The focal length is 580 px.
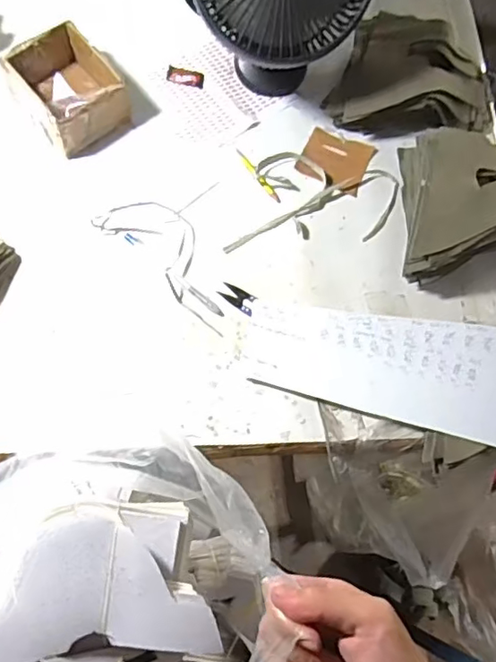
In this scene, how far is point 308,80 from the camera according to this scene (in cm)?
79.1

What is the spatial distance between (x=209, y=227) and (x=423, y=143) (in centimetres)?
26.2

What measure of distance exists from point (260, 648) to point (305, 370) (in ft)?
1.02

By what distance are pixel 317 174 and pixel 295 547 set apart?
93.6 centimetres

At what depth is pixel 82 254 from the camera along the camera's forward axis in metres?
0.68

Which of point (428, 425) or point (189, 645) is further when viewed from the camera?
point (428, 425)

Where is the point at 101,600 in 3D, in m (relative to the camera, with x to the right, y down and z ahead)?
(-0.099, 0.182, 0.377)

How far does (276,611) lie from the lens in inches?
13.58

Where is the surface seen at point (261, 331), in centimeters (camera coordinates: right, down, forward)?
(1.5, 0.1, 64.2)

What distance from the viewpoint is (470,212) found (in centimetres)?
63.0

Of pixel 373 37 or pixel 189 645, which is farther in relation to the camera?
pixel 373 37

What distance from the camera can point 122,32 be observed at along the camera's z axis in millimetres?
811

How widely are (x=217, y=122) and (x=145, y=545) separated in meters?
0.55

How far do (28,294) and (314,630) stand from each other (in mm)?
480

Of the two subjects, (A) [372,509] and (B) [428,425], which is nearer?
(B) [428,425]

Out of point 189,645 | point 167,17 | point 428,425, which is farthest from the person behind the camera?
point 167,17

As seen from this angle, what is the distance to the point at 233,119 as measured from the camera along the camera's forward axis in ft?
2.50

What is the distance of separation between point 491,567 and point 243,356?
100.1 cm

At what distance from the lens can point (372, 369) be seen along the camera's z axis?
2.022 ft

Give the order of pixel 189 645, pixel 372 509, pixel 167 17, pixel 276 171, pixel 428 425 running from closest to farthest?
pixel 189 645 < pixel 428 425 < pixel 372 509 < pixel 276 171 < pixel 167 17

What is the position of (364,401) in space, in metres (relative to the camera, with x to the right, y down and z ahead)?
(0.123, 0.075, 0.603)

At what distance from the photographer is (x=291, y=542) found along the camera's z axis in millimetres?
1350

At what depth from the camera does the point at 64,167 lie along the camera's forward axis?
72.6 centimetres
